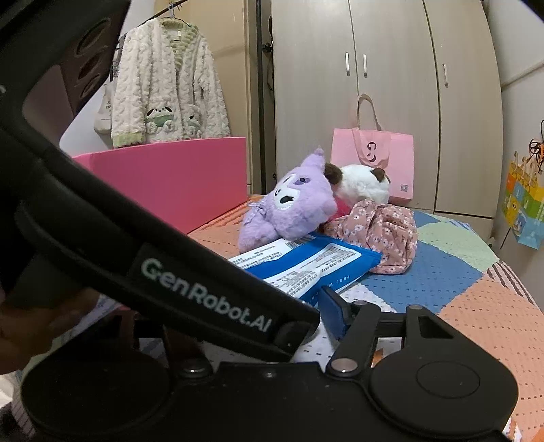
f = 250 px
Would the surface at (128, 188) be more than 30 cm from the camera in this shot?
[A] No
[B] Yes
[A]

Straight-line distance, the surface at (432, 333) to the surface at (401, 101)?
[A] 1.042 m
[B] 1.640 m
[A]

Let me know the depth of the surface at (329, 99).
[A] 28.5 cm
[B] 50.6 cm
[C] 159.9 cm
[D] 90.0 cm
[D]

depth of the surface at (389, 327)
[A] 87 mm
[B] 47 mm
[A]

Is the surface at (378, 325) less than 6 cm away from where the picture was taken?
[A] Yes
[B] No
[B]

